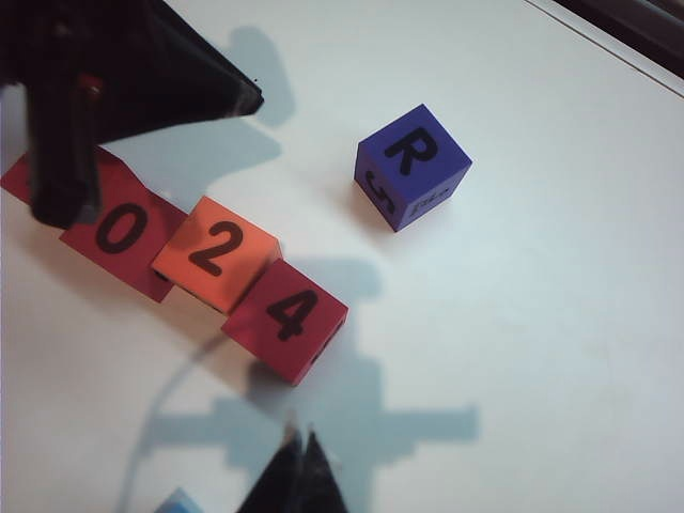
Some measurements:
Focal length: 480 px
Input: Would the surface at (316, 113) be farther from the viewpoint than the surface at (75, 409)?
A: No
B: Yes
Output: B
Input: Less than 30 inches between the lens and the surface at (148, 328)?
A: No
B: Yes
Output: B
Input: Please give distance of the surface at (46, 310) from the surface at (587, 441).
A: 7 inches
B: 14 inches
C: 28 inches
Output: B
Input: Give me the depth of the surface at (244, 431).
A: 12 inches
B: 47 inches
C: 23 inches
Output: A
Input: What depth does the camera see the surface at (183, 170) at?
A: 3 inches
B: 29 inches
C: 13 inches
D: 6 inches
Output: C
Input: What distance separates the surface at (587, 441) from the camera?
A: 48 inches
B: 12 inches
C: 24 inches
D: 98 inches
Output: B
